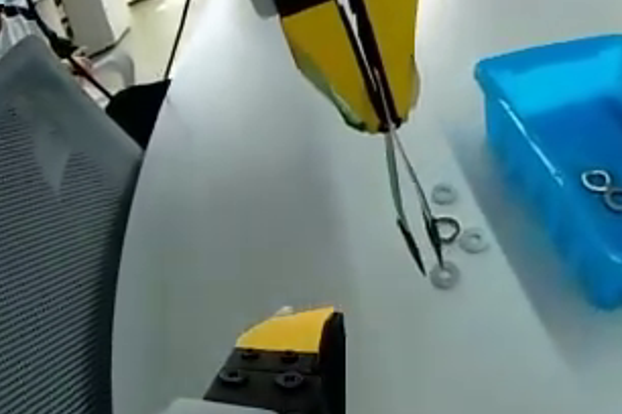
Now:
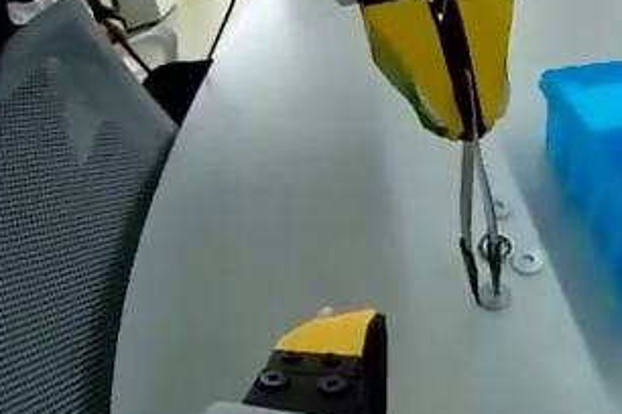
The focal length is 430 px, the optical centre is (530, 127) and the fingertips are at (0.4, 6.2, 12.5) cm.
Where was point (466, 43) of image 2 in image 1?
[375, 41]
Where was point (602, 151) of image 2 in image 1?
[539, 131]
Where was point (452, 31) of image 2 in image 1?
[363, 31]
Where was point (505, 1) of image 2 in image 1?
out of view
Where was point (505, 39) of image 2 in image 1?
[411, 33]
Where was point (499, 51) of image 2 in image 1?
[406, 45]
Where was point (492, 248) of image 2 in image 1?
[431, 230]
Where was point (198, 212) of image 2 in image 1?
[169, 231]
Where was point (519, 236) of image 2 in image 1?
[466, 217]
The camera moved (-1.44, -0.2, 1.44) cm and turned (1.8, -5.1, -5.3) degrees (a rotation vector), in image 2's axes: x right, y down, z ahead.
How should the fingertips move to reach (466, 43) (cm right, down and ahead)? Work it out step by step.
Same point in image 1: (375, 41)
Lens distortion: too large to triangulate
Depth by eye ≈ 13.1 cm
Right of the camera = (x - centre x) × depth / focal length = (466 - 530) × 13.1 / 430 = -1.9 cm
Down from the camera = (y - centre y) × depth / focal length = (43 - 127) × 13.1 / 430 = -2.6 cm
Offset = (right, down, depth) - fingertips = (-1.9, -2.6, 13.1) - (0.4, 6.2, 12.5) = (-2.3, -8.8, 0.6) cm
Would closing now pinch that exact spot? no
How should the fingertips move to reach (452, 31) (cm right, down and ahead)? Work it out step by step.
Same point in image 1: (363, 31)
Lens distortion: too large to triangulate
Depth by eye ≈ 13.7 cm
Right of the camera ≈ -2.6 cm
Down from the camera ≈ -3.2 cm
Offset = (right, down, depth) - fingertips = (-2.6, -3.2, 13.7) - (0.4, 6.2, 12.5) = (-3.0, -9.4, 1.2) cm
Would closing now pinch that exact spot? no
